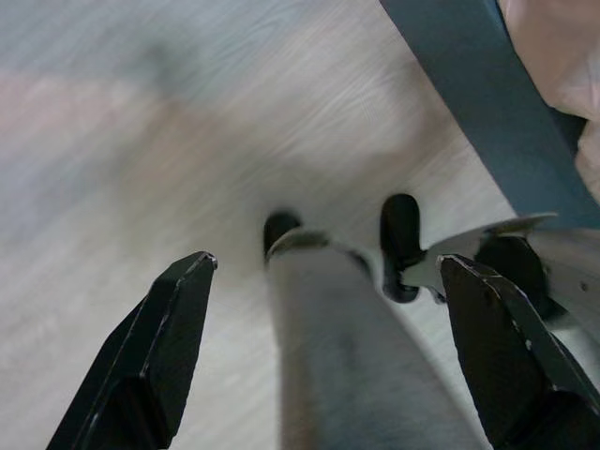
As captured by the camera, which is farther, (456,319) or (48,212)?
(48,212)

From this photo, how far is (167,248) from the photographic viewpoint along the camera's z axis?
0.611m

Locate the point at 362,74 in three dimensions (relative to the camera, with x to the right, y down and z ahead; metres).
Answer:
(0.092, -0.238, 0.601)

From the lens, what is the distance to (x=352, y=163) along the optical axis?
620 mm

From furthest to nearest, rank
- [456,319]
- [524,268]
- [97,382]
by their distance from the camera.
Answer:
[524,268] → [456,319] → [97,382]

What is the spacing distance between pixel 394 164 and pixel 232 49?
312mm

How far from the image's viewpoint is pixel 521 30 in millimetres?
383

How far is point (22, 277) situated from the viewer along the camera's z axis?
0.605m

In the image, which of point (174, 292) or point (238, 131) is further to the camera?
point (238, 131)

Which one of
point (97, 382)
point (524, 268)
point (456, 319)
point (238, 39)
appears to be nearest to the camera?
point (97, 382)

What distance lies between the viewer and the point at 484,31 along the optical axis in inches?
17.41

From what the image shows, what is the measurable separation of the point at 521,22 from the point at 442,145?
25.7 cm

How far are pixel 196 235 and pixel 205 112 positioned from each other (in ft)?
0.640

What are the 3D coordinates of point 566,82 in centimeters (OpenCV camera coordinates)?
(24.2, -13.2, 35.0)

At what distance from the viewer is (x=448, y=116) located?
0.623 metres

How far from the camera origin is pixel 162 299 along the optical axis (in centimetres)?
8.1

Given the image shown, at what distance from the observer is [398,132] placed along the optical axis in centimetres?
61.8

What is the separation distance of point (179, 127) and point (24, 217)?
0.921 feet

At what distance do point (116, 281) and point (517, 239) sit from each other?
22.35 inches

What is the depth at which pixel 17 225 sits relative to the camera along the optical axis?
59.4 cm

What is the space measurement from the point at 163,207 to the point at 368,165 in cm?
33.6

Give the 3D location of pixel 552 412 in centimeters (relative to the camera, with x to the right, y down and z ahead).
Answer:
(4.3, 3.3, 6.7)

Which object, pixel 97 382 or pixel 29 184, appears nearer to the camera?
pixel 97 382
